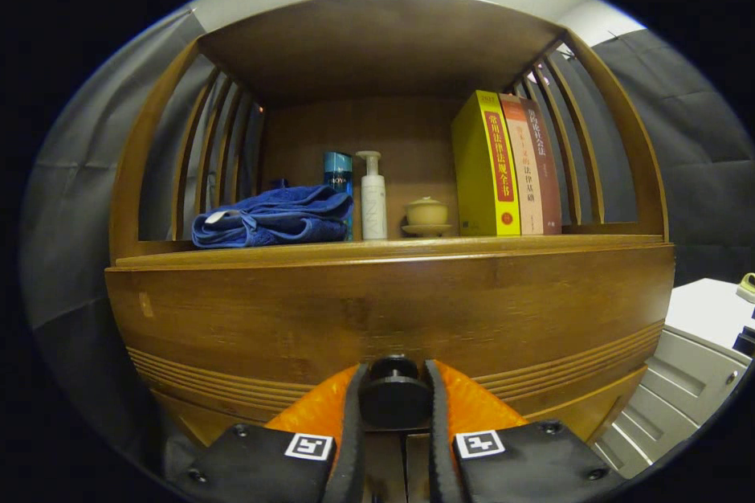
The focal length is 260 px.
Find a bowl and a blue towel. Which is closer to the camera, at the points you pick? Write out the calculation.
Bowl: pixel (425, 211), depth ≈ 44.6 cm
Blue towel: pixel (292, 214), depth ≈ 25.4 cm
Depths: 25.4 < 44.6
Closer: blue towel
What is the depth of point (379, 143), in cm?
51.4
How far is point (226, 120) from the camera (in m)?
0.339
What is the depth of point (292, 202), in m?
0.287
